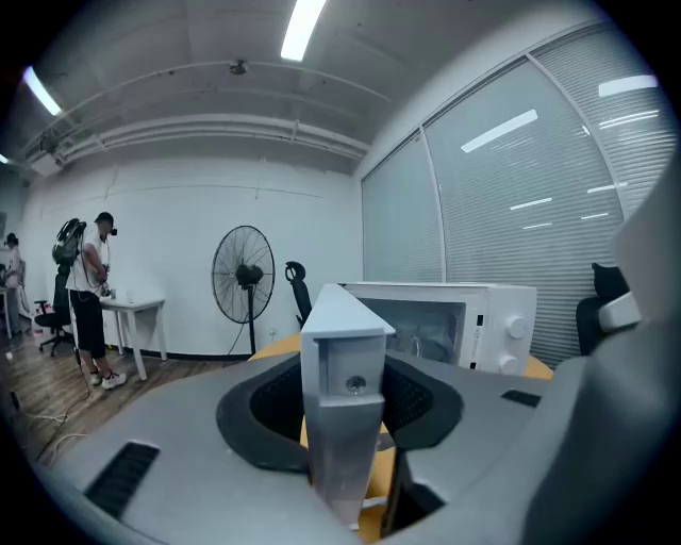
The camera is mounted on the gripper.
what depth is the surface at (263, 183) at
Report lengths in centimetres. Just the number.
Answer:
182
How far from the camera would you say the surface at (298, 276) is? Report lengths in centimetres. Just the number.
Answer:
125
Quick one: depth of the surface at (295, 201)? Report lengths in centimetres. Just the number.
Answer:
196
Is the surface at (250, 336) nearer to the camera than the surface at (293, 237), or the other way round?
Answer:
surface at (250, 336)
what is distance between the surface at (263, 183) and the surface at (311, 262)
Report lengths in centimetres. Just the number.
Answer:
122
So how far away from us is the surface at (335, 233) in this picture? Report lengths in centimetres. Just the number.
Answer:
211
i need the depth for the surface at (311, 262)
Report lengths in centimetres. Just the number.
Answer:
196
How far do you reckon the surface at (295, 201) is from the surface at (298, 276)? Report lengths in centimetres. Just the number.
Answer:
121
